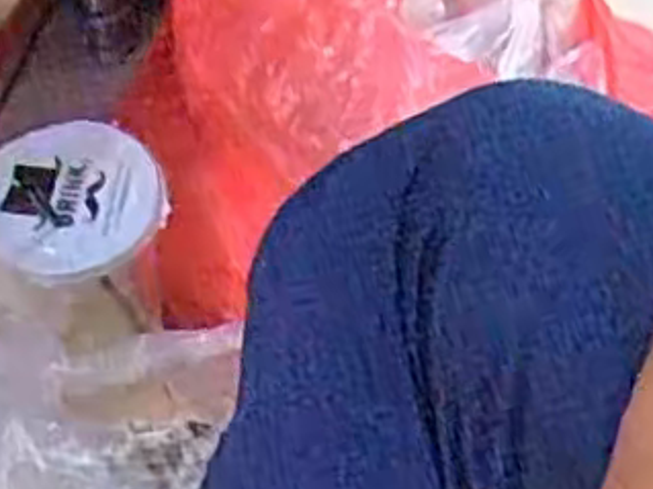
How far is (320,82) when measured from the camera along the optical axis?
22.43 inches

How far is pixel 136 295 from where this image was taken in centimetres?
68.6

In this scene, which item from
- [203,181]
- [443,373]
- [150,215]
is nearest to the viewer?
[443,373]

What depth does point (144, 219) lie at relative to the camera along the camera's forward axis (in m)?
0.558

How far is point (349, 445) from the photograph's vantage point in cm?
45.7

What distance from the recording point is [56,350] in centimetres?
60.7

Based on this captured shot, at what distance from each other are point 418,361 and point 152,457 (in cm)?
20.2

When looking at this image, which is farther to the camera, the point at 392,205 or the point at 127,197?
the point at 127,197

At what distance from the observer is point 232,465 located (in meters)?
0.461

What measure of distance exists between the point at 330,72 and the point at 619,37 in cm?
23.7

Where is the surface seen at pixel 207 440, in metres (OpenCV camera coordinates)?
(-0.058, 0.096, 0.601)

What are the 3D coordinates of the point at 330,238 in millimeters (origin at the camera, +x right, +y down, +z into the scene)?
(1, -2, 460)

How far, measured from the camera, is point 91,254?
0.558m

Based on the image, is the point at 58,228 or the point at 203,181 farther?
the point at 203,181

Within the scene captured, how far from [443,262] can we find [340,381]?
0.058m

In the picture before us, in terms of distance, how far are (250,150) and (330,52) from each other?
0.082 meters

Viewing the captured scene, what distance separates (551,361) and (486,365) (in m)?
0.024

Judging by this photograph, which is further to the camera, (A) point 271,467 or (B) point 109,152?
(B) point 109,152

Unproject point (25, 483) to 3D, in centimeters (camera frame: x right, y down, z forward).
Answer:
(-12.9, 10.3, 52.2)

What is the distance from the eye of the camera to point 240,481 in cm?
45.9

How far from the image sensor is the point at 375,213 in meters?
0.459

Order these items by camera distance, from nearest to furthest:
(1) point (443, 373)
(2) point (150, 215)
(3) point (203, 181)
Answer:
(1) point (443, 373), (2) point (150, 215), (3) point (203, 181)

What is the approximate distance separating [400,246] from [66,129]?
206mm
